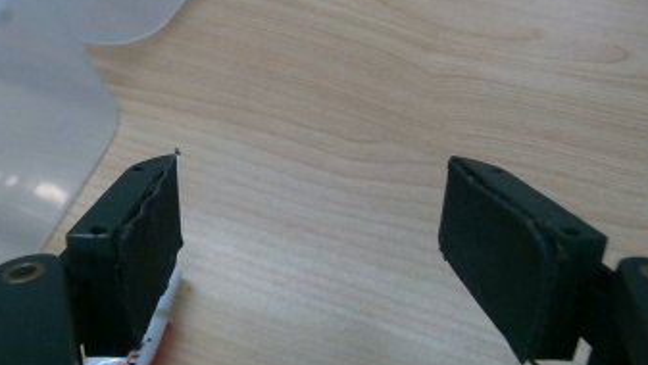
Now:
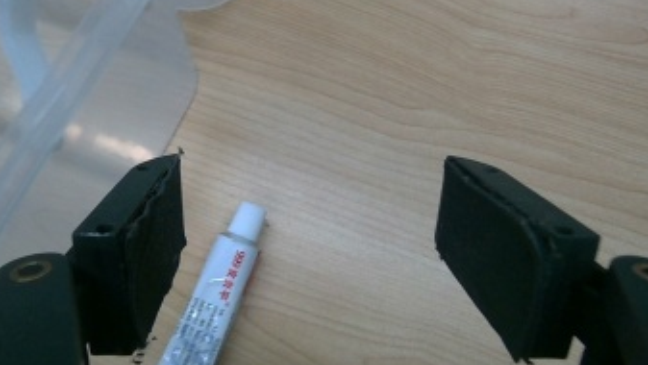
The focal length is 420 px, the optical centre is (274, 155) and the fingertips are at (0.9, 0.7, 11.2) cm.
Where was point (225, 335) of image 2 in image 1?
out of view
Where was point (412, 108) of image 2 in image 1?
[364, 142]
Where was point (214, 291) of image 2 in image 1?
out of view
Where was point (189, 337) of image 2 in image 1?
out of view
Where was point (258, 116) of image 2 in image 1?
[185, 158]
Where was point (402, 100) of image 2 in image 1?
[353, 134]
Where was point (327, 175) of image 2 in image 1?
[264, 224]
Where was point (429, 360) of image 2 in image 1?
out of view
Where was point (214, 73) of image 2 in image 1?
[138, 113]
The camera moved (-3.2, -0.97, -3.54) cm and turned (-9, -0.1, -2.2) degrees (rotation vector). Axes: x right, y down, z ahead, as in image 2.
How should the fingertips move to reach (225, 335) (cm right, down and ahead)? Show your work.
Same point in image 1: out of view, so can't triangulate
Estimated depth: about 18.0 cm
Right of the camera = (x - centre x) * depth / focal length = (225 - 274) * 18.0 / 420 = -2.1 cm
Down from the camera = (y - centre y) * depth / focal length = (335 - 155) * 18.0 / 420 = 7.7 cm
From the fingertips = (right, down, depth) - fingertips = (-2.1, 7.7, 18.0) - (0.9, 0.7, 11.2) = (-3.0, 7.0, 6.8) cm
Would closing now pinch that exact spot? no
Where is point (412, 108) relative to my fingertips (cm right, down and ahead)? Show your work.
Same point in image 1: (364, 142)
Lens distortion: small
Corrected for the turn = (364, 142) rotated by (9, 0.1, 2.2) degrees = (368, 79)
Disparity in x = 368 - 412 = -44 px
Pixels from centre = 368 - 274 = 94 px
Depth = (focal length * move right - pixels from centre * move ahead) / disparity = (420 * (-3.2) - 94 * (-3.54)) / (-44) = (-1344 - (-332.76)) / (-44) = -1011.24 / (-44) = 23.0 cm
Right of the camera = (x - centre x) * depth / focal length = (412 - 274) * 23.0 / 420 = 7.6 cm
Down from the camera = (y - centre y) * depth / focal length = (108 - 155) * 23.0 / 420 = -2.6 cm
From the fingertips = (right, down, depth) - fingertips = (7.6, -2.6, 23.0) - (0.9, 0.7, 11.2) = (6.7, -3.3, 11.8) cm
Would closing now pinch that exact spot? no
